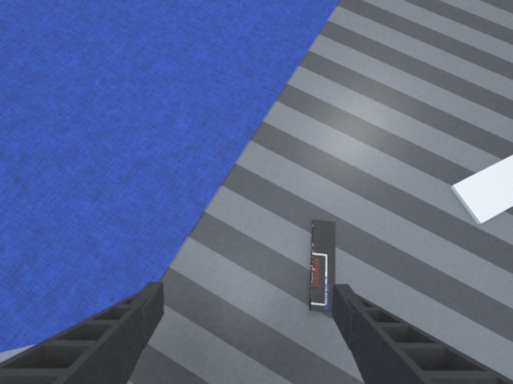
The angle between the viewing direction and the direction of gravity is 20 deg.
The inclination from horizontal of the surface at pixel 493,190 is 0 deg.
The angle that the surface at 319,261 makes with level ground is 0 deg.
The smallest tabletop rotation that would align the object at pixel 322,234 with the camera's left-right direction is 84 deg.
